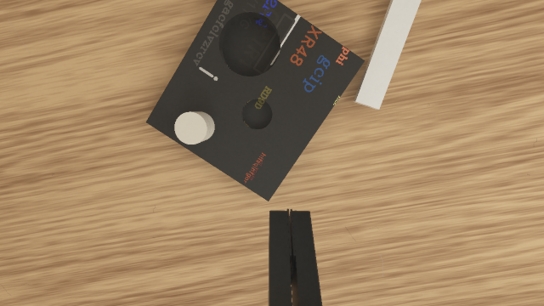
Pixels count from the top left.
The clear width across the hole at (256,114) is 2.6cm.
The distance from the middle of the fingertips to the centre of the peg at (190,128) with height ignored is 8.2cm.
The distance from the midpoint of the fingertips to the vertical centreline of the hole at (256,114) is 5.4cm.
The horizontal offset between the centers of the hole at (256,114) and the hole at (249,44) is 5.7cm.
